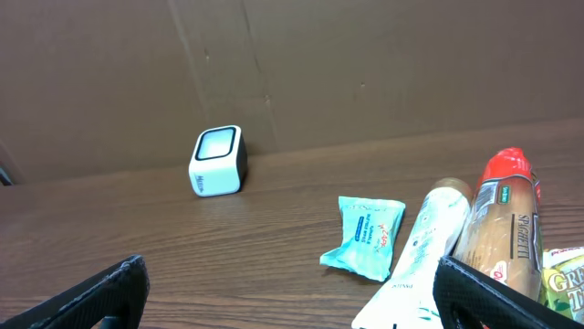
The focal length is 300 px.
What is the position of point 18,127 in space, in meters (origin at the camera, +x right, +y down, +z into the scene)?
(-0.708, -0.094, 0.767)

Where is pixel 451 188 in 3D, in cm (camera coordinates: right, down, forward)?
(18.4, 2.9, 33.4)

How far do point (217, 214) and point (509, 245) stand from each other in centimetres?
38.0

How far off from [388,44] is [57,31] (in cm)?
68.2

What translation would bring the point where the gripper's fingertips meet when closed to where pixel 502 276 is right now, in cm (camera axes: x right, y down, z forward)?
(16.0, 5.0, 12.5)

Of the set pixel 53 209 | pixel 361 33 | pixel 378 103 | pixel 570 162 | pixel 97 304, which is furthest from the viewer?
pixel 53 209

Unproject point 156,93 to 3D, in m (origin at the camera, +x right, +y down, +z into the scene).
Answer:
(-0.293, -0.154, 0.651)

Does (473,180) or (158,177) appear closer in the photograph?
(473,180)

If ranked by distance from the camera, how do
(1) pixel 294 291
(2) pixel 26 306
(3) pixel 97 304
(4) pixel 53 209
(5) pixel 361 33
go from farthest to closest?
(4) pixel 53 209 → (5) pixel 361 33 → (2) pixel 26 306 → (1) pixel 294 291 → (3) pixel 97 304

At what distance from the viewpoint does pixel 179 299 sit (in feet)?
1.099

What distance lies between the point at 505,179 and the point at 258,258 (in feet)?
0.949

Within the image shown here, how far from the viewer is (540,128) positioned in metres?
0.512

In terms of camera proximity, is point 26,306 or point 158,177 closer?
point 26,306

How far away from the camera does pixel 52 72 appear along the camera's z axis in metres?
0.674

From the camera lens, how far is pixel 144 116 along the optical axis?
683mm

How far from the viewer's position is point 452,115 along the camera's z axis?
0.563 metres

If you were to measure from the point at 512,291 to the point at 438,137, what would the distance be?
549 millimetres

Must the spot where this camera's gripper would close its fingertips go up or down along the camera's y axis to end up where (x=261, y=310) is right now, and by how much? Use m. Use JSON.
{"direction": "down", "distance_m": 0.114}

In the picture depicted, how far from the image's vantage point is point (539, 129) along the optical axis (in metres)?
0.509

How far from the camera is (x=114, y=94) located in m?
0.671

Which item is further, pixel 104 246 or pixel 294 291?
pixel 104 246

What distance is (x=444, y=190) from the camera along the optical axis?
0.334 m

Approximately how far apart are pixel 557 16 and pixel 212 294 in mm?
654

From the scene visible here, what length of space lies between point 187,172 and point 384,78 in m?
0.456

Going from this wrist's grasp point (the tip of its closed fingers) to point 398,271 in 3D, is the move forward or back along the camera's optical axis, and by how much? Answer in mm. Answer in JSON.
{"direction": "forward", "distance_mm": 184}

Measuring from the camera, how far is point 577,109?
0.521m

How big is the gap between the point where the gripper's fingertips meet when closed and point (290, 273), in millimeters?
256
